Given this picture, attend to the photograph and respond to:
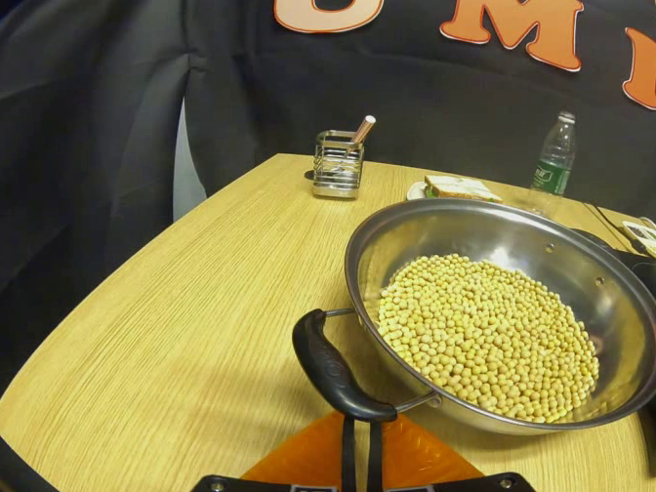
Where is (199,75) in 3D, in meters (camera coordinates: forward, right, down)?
(0.658, -0.348, -0.509)

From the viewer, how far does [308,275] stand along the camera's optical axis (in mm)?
306

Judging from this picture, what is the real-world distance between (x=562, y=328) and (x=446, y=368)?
136mm

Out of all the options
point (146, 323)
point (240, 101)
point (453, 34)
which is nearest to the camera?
point (146, 323)

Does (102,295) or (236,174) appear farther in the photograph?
(236,174)

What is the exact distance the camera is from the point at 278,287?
0.289 meters

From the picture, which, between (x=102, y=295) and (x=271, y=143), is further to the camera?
(x=271, y=143)

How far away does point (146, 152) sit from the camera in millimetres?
623

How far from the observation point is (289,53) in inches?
25.86

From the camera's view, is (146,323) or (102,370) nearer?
(102,370)

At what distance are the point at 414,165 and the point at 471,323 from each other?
1.996 ft

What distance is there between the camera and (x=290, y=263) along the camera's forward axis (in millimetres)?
324

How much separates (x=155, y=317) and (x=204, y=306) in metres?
0.048

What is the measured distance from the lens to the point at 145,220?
2.180 feet

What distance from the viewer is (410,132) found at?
703mm

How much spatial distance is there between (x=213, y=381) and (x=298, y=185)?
0.395 metres

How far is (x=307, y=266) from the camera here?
1.050 feet

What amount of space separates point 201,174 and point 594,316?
885 millimetres

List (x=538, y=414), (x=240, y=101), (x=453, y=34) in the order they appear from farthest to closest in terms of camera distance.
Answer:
(x=240, y=101), (x=453, y=34), (x=538, y=414)

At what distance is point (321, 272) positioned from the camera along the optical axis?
1.025 ft

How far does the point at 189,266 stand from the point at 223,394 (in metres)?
0.168

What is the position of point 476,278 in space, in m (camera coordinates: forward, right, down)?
(0.286, 0.149, 0.036)

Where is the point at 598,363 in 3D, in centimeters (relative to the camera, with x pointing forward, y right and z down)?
(17.3, 23.1, 11.3)
